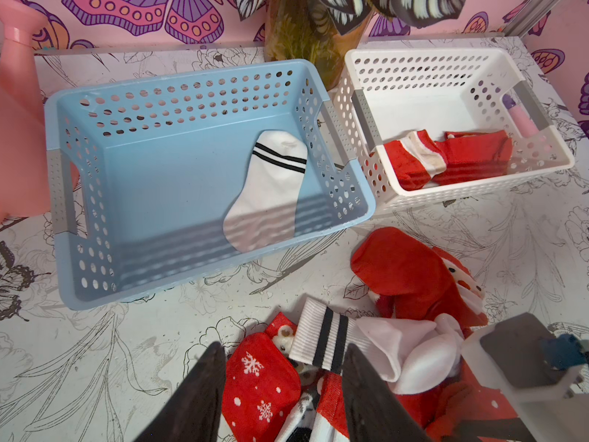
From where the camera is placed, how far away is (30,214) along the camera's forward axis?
0.27 metres

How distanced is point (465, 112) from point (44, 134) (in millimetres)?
628

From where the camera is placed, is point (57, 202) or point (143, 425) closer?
point (57, 202)

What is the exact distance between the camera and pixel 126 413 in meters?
0.24

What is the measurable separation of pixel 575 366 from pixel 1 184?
461mm

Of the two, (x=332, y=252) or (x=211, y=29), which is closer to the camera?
(x=332, y=252)

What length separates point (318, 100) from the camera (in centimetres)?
31.0

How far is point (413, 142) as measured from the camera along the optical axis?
1.314 ft

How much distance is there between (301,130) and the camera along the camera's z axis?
0.37m

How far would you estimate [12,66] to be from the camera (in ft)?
0.76

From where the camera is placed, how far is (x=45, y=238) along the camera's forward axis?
0.27 metres

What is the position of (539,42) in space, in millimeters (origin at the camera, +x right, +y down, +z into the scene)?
(568, -387, 590)

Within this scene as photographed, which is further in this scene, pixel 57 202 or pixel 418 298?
pixel 418 298

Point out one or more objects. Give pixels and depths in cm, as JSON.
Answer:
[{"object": "white basket", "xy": [441, 57], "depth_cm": 39.0}, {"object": "white black-striped cuff", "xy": [322, 337], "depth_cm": 26.6}, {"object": "red snowflake sock", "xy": [257, 382], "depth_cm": 24.8}, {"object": "blue basket", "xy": [173, 81], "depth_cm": 27.4}]

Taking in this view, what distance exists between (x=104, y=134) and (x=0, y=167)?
4.19 inches

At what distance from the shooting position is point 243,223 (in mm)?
314

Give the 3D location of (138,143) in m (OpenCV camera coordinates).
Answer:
(-0.209, -0.098, 0.323)
